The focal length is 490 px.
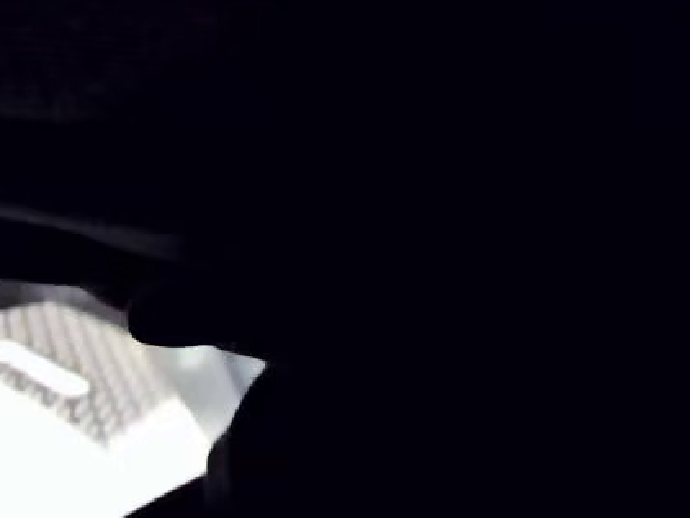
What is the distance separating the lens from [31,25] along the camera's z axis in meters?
0.075

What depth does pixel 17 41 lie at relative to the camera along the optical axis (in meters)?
0.076

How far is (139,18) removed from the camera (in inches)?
2.82

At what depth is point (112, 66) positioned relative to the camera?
7.4 cm

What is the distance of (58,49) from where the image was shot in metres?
0.075
